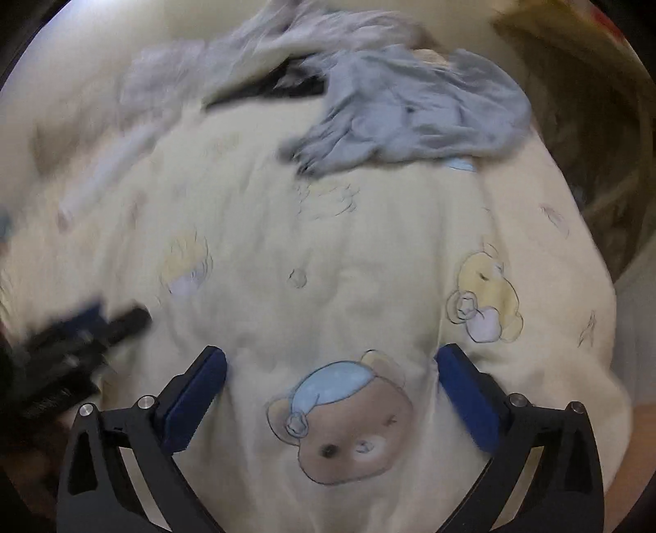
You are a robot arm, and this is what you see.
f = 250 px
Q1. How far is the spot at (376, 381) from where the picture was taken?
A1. Approximately 9.7 centimetres.

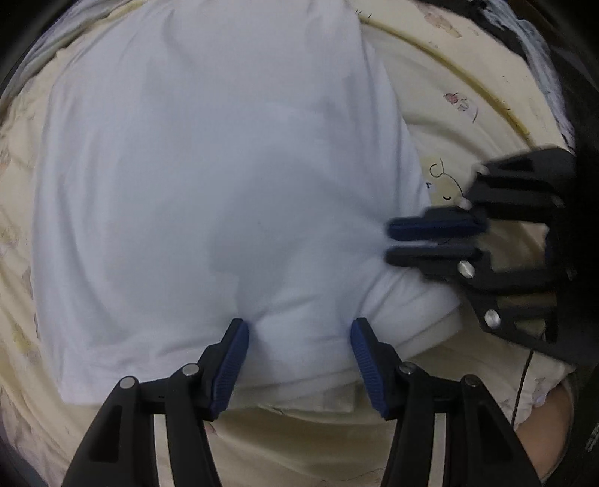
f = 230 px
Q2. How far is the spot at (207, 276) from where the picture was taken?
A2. Approximately 13.4 centimetres.

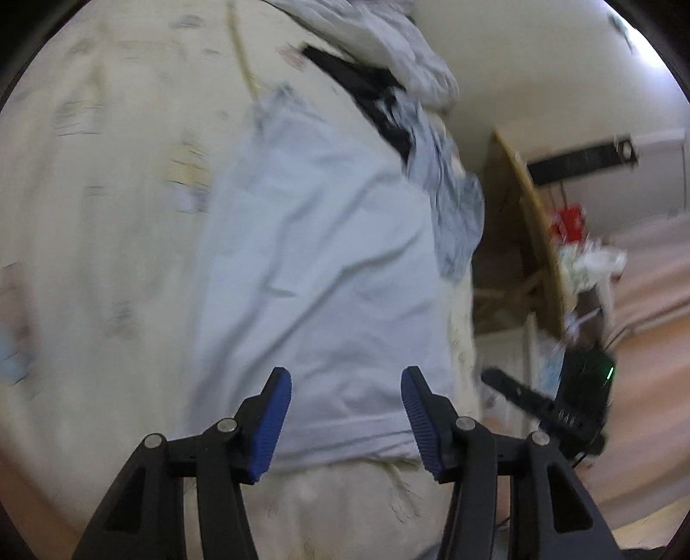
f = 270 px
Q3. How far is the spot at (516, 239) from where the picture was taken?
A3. Approximately 119.5 centimetres.

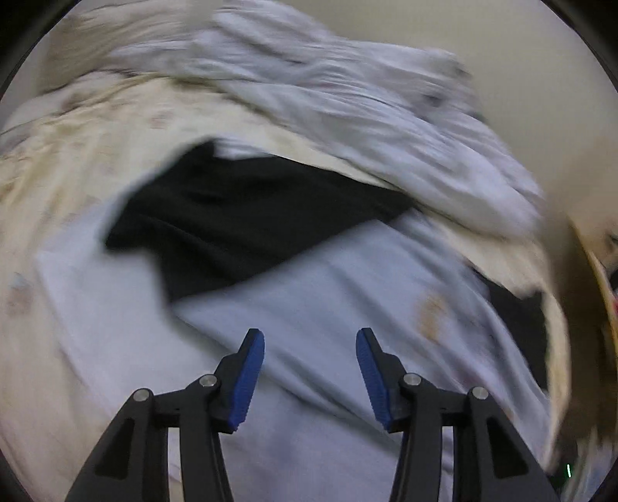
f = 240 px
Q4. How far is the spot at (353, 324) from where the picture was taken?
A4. Approximately 22.4 centimetres.

